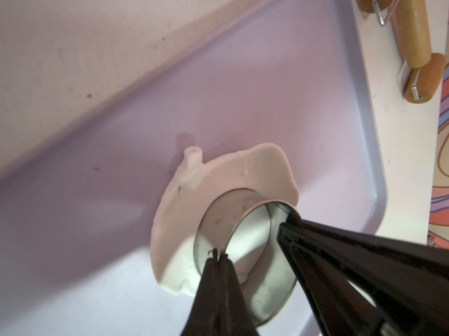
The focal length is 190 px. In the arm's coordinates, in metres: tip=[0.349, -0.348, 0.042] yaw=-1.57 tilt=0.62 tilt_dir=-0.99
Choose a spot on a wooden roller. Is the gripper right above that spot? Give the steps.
Wooden roller: pixel (414, 37)
Where the gripper would land: (199, 249)
Error right in the image: about 0.256 m
Error up in the image: about 0.157 m
Image right, in the arm's axes = (cos(yaw), sin(yaw)) = (cos(-1.57), sin(-1.57)) = (0.001, -1.000)
Image up, in the arm's axes = (-sin(yaw), cos(yaw)) = (1.000, 0.001)
Move = error right * image right + error up * image up = 0.256 * (0.001, -1.000) + 0.157 * (1.000, 0.001) = (0.157, -0.256) m
New position = tip + move = (0.349, -0.348) + (0.157, -0.256) = (0.506, -0.604) m
Distance to move = sqrt(0.157^2 + (-0.256)^2) = 0.300 m
Lined up (within 0.02 m)? 0.300 >= 0.02, so no
